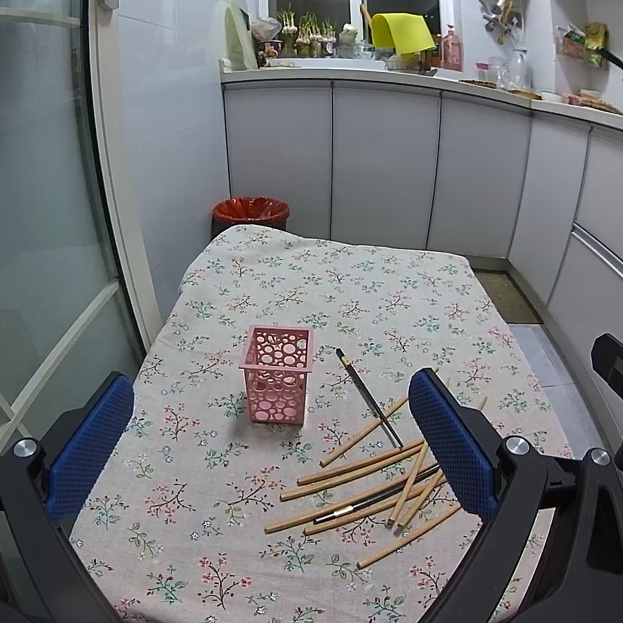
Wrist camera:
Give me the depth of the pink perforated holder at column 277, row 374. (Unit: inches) 13.9
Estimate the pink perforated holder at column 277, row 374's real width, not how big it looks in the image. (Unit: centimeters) 6.7
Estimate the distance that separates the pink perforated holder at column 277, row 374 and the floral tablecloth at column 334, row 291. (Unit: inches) 12.8
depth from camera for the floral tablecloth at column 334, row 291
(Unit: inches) 25.5
